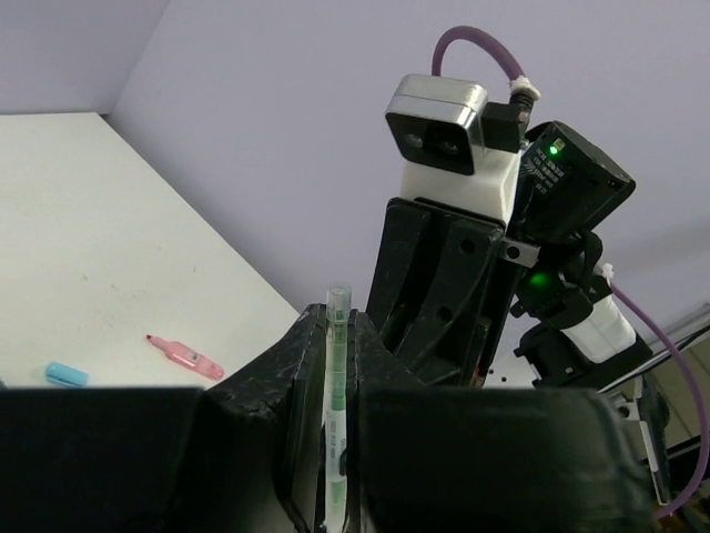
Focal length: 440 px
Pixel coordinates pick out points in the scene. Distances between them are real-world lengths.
| the spot at pixel (344, 323) to the spot at pixel (121, 302) dist | 0.554 m |
| the spot at pixel (94, 302) z-depth | 0.567 m |
| farther one between the spot at pixel (95, 270) and the spot at pixel (575, 222) | the spot at pixel (95, 270) |
| closest to lens, the spot at pixel (515, 442) or the spot at pixel (121, 302) | the spot at pixel (515, 442) |
| range to the spot at pixel (643, 138) | 0.631 m |
| the spot at pixel (344, 323) distance from lens | 0.142 m |
| 3D dist the spot at pixel (575, 222) to the spot at pixel (94, 302) | 0.569 m |
